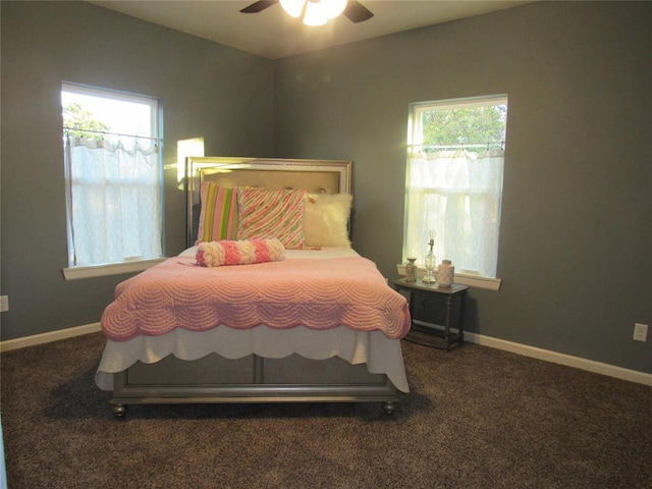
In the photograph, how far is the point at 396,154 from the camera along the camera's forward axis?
3.90 meters

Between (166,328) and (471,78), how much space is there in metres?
2.89

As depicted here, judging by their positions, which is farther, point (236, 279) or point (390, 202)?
point (390, 202)

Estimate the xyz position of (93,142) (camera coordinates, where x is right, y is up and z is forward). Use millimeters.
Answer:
(-1850, 813, 3457)

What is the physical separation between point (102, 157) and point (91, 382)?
181 cm

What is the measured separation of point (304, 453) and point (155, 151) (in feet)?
9.64

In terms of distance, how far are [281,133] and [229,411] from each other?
3.20 metres

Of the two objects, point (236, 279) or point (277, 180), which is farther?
point (277, 180)

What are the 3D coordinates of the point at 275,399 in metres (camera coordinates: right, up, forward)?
(-0.26, -0.81, 2.27)

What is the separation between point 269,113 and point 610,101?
3.18 meters

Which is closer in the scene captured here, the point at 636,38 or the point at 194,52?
the point at 636,38

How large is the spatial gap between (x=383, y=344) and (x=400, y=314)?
0.19m

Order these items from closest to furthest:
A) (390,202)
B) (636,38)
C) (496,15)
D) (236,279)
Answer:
(236,279) < (636,38) < (496,15) < (390,202)

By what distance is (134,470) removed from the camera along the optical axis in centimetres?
186

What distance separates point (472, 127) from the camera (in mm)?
3547

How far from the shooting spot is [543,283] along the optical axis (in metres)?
3.21

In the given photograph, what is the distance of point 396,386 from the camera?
7.36ft

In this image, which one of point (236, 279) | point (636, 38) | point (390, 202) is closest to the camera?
point (236, 279)

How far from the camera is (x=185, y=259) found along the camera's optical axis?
275 cm

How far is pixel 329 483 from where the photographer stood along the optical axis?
1799 mm

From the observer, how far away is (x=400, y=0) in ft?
10.4

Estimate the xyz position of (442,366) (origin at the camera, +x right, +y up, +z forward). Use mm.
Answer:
(815, -850, 3039)

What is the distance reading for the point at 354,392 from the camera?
2283 mm
